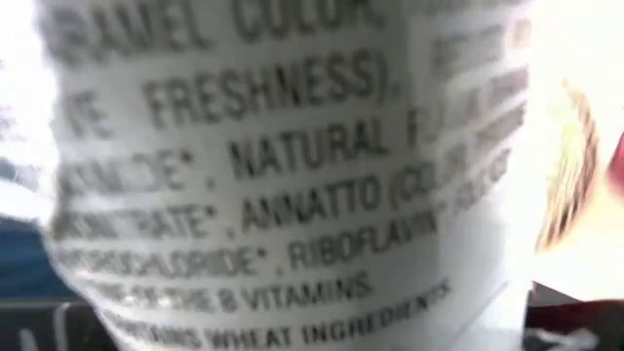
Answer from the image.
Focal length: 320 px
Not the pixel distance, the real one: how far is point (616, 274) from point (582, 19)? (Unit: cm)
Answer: 31.6cm
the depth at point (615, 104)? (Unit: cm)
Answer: 34.9cm
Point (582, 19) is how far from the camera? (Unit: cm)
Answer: 39.9cm
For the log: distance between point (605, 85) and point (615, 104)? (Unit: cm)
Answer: 2.7cm
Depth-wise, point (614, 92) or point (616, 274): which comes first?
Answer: Point (616, 274)
